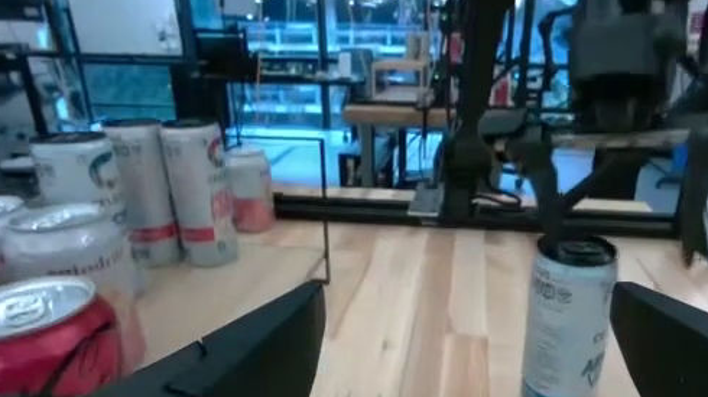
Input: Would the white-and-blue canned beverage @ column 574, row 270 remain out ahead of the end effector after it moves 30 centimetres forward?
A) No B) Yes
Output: A
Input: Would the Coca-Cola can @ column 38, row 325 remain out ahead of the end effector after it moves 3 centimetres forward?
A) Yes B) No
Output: A
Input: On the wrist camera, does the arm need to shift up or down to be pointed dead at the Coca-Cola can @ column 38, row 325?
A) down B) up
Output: A
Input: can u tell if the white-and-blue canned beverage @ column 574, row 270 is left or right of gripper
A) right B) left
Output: A
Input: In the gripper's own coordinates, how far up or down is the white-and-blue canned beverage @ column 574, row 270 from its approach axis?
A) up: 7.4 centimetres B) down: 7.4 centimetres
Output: B
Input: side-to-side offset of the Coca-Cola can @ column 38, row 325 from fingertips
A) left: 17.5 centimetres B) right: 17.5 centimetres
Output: A
